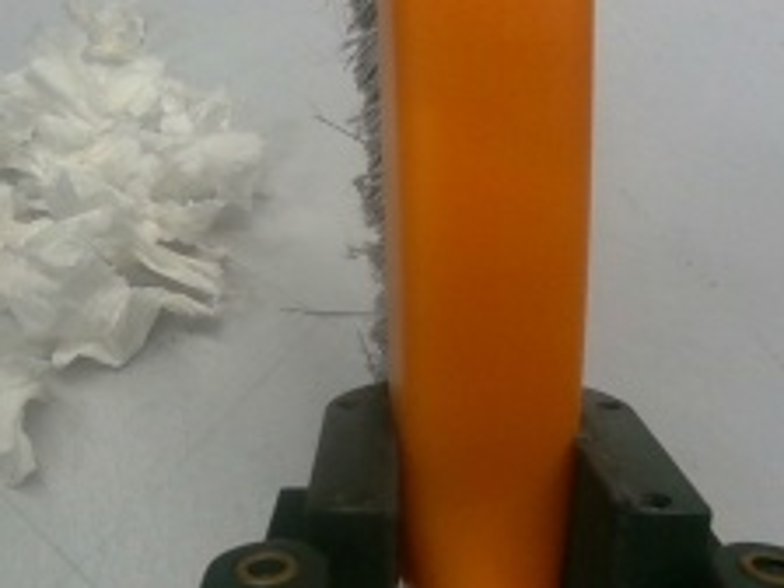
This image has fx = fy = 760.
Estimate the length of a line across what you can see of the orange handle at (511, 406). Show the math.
Actual size ≈ 2.1 cm
Endpoints: (397, 406), (575, 406)
Size in pixels = 575 − 397 = 178 px
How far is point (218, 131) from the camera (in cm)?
26.1
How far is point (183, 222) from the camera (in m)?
0.24
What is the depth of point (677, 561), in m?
0.07
